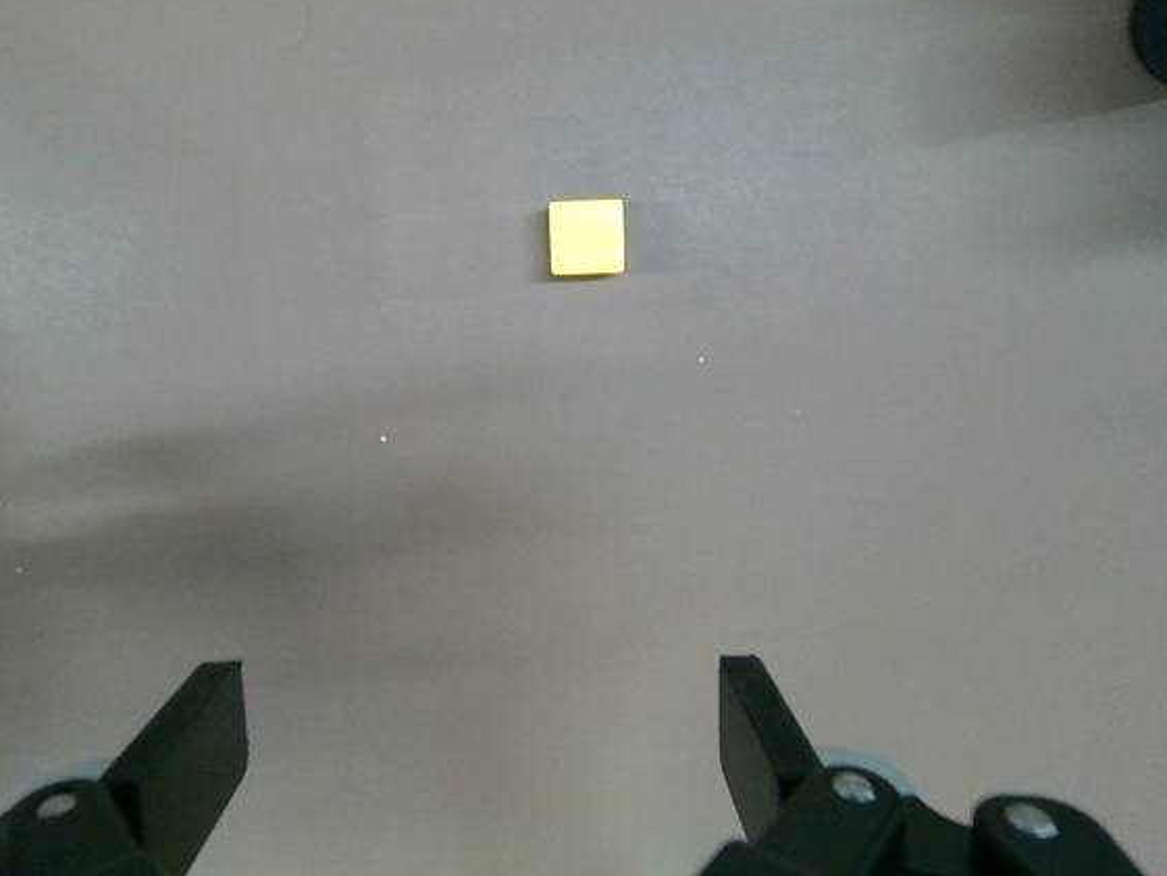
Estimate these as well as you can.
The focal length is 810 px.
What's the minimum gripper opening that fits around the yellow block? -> The yellow block has a width of 1.9 in.
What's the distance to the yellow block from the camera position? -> From the lens, the yellow block is about 21.4 in away.
